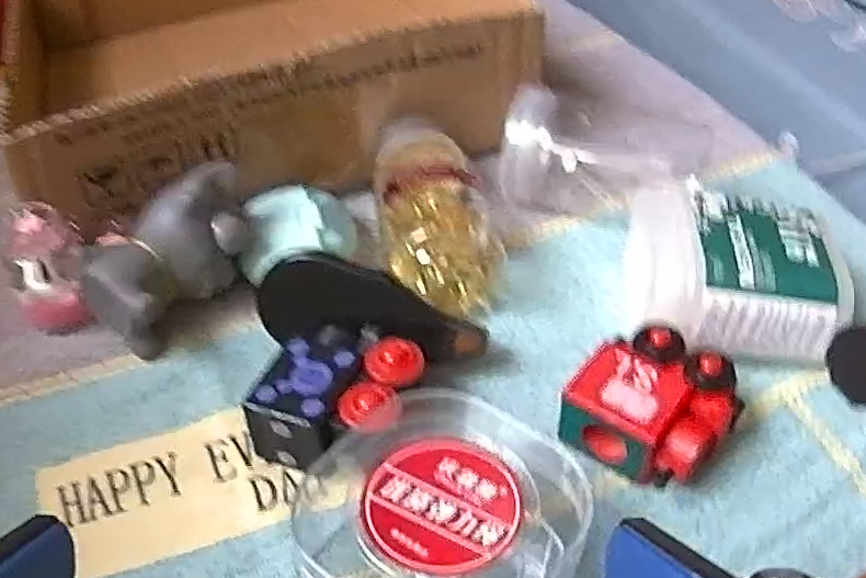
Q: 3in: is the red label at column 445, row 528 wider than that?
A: No
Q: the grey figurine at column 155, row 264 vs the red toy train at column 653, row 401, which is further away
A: The grey figurine
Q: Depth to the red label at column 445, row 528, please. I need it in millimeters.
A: 204mm
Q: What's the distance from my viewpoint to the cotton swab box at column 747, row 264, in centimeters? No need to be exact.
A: 26cm
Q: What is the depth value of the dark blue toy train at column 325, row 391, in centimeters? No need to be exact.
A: 26cm
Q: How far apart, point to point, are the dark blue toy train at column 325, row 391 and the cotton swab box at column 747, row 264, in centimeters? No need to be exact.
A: 15cm
